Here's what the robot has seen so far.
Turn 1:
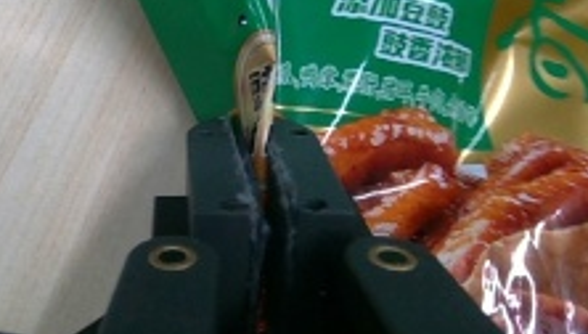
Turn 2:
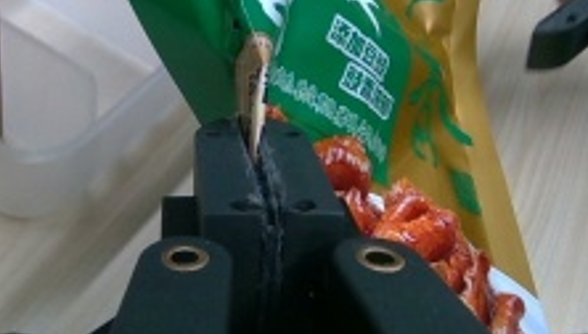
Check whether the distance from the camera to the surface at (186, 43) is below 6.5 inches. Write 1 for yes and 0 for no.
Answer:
1
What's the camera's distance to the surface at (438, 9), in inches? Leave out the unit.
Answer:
6.6
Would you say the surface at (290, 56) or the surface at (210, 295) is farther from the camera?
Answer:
surface at (290, 56)
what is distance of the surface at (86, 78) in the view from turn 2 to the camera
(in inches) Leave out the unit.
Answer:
7.3
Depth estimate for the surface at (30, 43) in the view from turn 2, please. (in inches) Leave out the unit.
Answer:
7.4
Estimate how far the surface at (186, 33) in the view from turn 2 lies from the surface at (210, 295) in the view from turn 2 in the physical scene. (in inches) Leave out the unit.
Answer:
2.5
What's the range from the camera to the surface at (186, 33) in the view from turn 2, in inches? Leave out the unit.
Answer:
4.3
